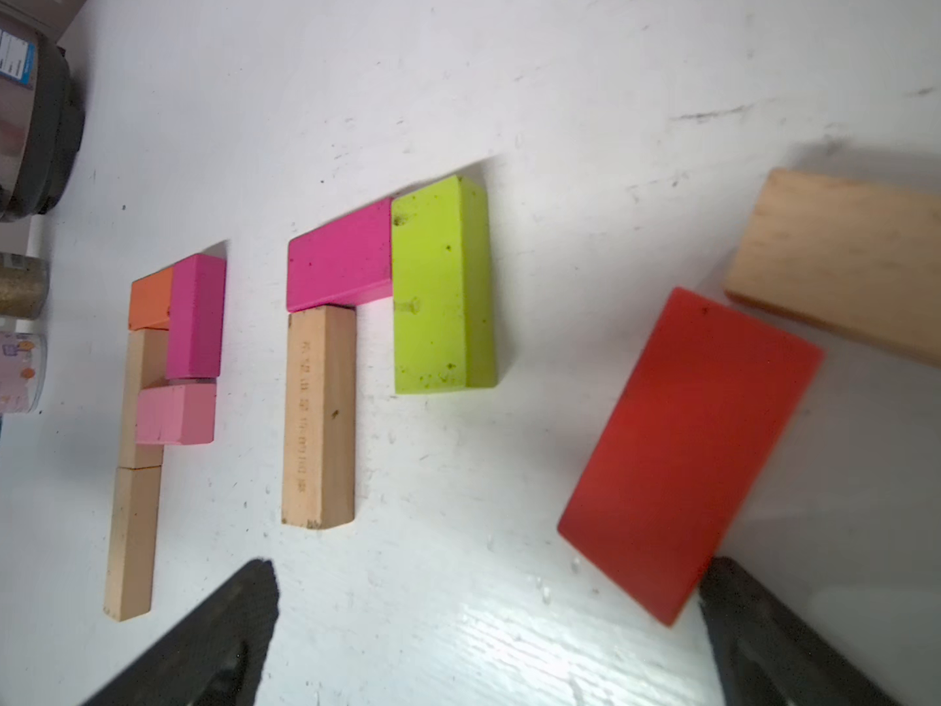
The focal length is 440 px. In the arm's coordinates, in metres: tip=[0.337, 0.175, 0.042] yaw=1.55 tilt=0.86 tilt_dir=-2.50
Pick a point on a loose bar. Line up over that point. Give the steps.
Loose bar: pixel (924, 289)
Going straight down, the gripper lands at: (556, 549)
Gap right in the picture ≈ 0.077 m
Gap up in the picture ≈ 0.054 m
Picture right, in the arm's axes = (cos(yaw), sin(yaw)) = (cos(1.55), sin(1.55)) = (0.021, 1.000)
Picture up, in the arm's axes = (-sin(yaw), cos(yaw)) = (-1.000, 0.021)
Move = gap right · picture right + gap up · picture up = 0.077 · (0.021, 1.000) + 0.054 · (-1.000, 0.021) = (-0.052, 0.078) m
New position = tip + move = (0.337, 0.175) + (-0.052, 0.078) = (0.285, 0.253) m
Distance to move = √((-0.052)² + 0.078²) = 0.094 m
Lined up to begin with (within 0.02 m)? 0.094 ≥ 0.02, so no
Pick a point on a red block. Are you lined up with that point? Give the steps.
Red block: pixel (688, 446)
Going straight down, the gripper lands at: (556, 549)
Gap right in the picture ≈ 0.038 m
Gap up in the picture ≈ 0.028 m
Picture right, in the arm's axes = (cos(yaw), sin(yaw)) = (cos(1.55), sin(1.55)) = (0.021, 1.000)
Picture up, in the arm's axes = (-sin(yaw), cos(yaw)) = (-1.000, 0.021)
Move = gap right · picture right + gap up · picture up = 0.038 · (0.021, 1.000) + 0.028 · (-1.000, 0.021) = (-0.027, 0.039) m
New position = tip + move = (0.337, 0.175) + (-0.027, 0.039) = (0.310, 0.214) m
Distance to move = √((-0.027)² + 0.039²) = 0.047 m
Lined up (within 0.02 m)? 0.047 ≥ 0.02, so no
